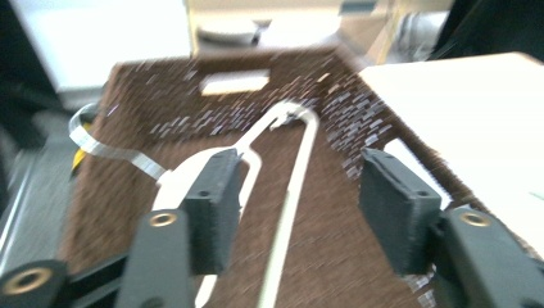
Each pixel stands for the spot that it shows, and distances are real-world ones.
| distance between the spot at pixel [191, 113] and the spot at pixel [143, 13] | 1084 mm |
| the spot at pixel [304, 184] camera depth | 332 mm |
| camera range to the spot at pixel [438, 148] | 402 mm |
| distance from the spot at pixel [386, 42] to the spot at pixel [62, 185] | 1818 mm |
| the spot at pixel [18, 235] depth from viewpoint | 861 mm |
